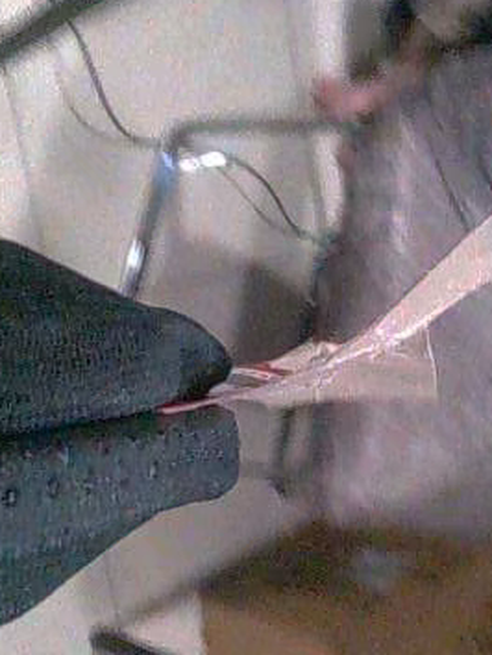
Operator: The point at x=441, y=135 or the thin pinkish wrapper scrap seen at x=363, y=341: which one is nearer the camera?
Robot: The closer one is the thin pinkish wrapper scrap seen at x=363, y=341.
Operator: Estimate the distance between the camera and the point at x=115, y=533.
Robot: 7.3 cm, roughly.
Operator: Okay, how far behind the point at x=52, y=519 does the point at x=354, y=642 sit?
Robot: Roughly 82.9 cm.
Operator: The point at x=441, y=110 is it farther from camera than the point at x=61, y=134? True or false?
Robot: False
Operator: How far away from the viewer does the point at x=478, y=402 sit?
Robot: Depth: 84.1 cm.
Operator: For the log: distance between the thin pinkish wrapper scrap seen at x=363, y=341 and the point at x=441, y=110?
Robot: They're about 70.1 cm apart.
